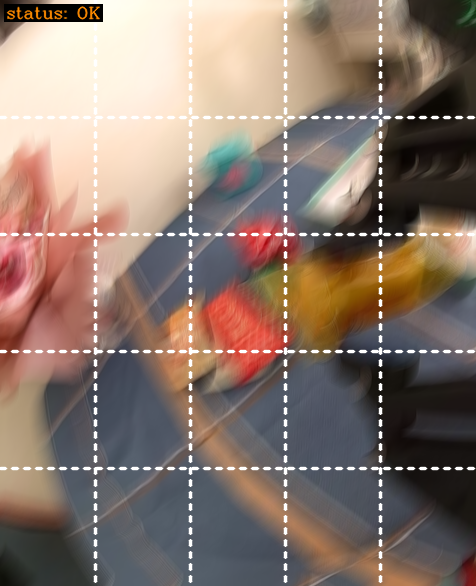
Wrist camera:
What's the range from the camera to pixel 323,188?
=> approximately 30.7 centimetres
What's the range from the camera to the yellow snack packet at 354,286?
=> approximately 9.5 centimetres
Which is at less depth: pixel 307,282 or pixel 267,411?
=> pixel 307,282
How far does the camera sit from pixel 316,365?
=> approximately 21.7 centimetres
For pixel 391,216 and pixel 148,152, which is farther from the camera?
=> pixel 148,152
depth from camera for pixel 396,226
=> approximately 6.3 centimetres
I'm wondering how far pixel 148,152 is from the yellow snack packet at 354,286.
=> approximately 48.3 centimetres
